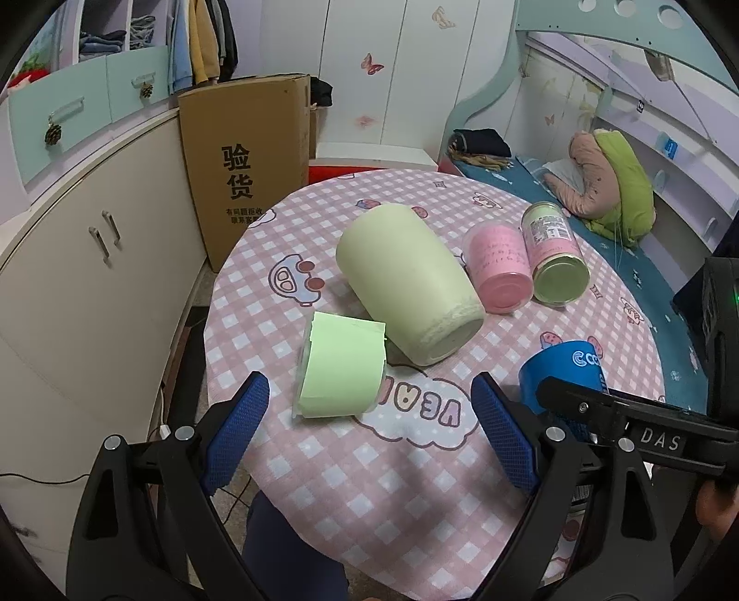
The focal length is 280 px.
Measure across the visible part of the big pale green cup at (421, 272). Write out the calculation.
Actual size ~ 7.2 cm
Edges: (368, 312), (451, 251)
Size in pixels = sqrt((451 - 368)**2 + (312 - 251)**2) = 103 px
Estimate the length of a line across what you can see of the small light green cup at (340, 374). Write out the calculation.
Actual size ~ 5.7 cm
Edges: (334, 417), (349, 317)
Size in pixels = sqrt((349 - 334)**2 + (417 - 317)**2) = 101 px
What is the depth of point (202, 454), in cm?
6.3
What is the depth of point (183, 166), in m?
0.81
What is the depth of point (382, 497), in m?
0.14
